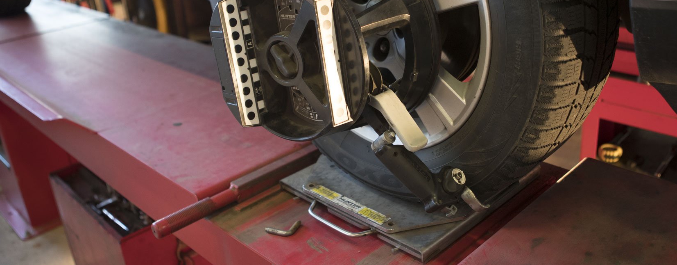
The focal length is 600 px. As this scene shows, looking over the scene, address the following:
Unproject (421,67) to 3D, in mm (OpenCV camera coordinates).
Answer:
(151, -118, 1085)

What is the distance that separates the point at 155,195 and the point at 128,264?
1.61 feet

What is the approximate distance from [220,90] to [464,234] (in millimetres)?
1032

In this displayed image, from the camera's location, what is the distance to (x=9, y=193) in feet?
9.31

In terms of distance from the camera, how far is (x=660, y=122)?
1.97 metres

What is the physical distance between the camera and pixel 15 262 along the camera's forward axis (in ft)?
8.43

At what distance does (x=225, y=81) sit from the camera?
1128mm

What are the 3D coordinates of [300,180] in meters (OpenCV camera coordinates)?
(-0.08, 0.11, 1.32)

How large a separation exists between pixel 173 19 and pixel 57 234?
272 cm

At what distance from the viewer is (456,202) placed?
3.77 ft

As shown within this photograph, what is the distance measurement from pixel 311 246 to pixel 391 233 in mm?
155

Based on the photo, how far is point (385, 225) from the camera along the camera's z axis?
43.2 inches

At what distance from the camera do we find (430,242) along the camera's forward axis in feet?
3.42

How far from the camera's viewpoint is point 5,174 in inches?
108

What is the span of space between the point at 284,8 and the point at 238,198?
1.48 ft

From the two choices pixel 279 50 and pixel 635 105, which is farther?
pixel 635 105

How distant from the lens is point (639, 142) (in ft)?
8.95

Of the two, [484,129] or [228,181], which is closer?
[484,129]

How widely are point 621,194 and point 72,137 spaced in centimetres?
148

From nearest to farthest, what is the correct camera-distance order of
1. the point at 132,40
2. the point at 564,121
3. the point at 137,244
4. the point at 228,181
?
the point at 564,121 < the point at 228,181 < the point at 137,244 < the point at 132,40

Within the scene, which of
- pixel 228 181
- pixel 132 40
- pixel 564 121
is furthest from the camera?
pixel 132 40

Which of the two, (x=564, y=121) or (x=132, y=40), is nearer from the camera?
(x=564, y=121)

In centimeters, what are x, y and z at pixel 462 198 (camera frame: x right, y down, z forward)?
(22, 12, 108)
